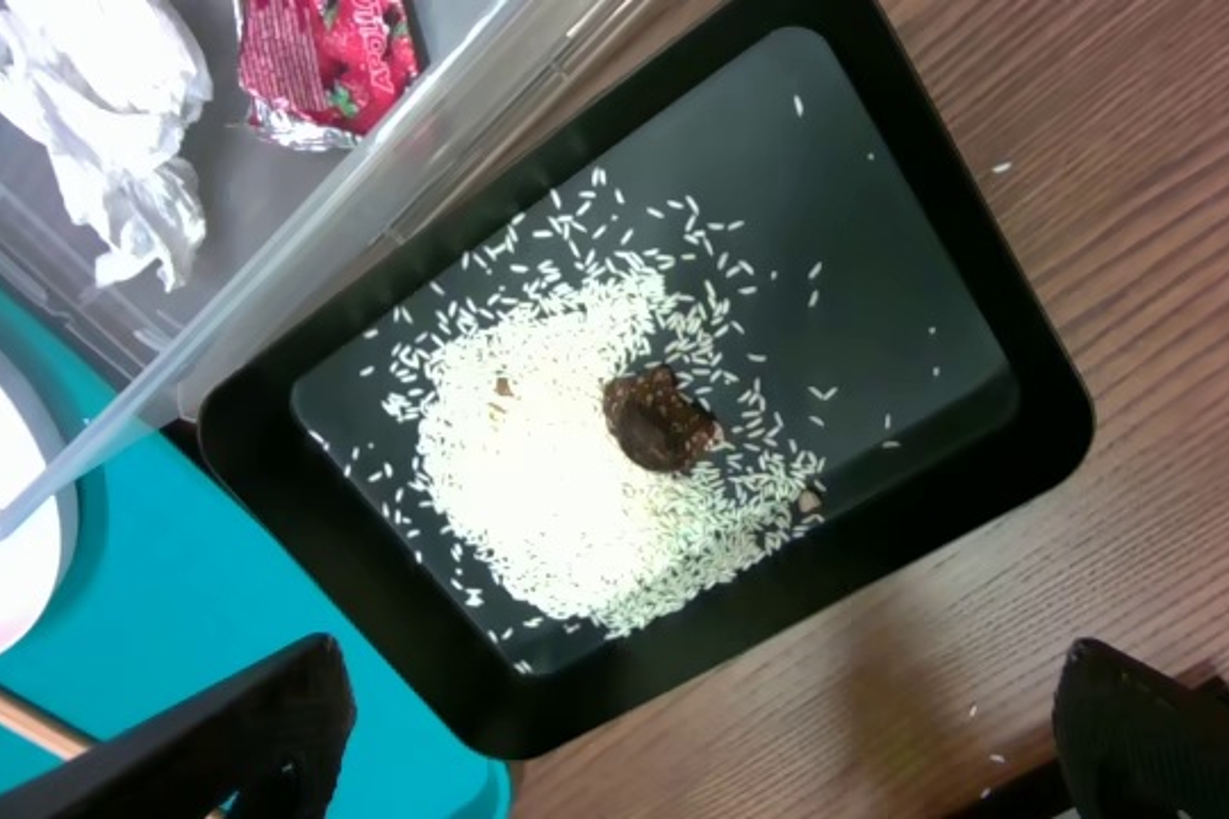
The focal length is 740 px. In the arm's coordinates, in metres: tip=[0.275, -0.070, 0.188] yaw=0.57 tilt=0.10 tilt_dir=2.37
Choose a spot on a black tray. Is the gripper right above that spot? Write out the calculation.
Black tray: pixel (991, 431)
Spot straight below the gripper: (714, 333)
Error right in the image ≈ 0.107 m
Error up in the image ≈ -0.037 m
Image right, in the arm's axes = (cos(yaw), sin(yaw)) = (cos(0.57), sin(0.57)) = (0.842, 0.540)
Image up, in the arm's axes = (-sin(yaw), cos(yaw)) = (-0.540, 0.842)
Move = error right × image right + error up × image up = 0.107 × (0.842, 0.540) + (-0.037) × (-0.540, 0.842) = (0.110, 0.027) m
New position = tip + move = (0.275, -0.070) + (0.110, 0.027) = (0.385, -0.043) m
Distance to move = √(0.110² + 0.027²) = 0.113 m
Lined up (within 0.02 m)? 0.113 ≥ 0.02, so no
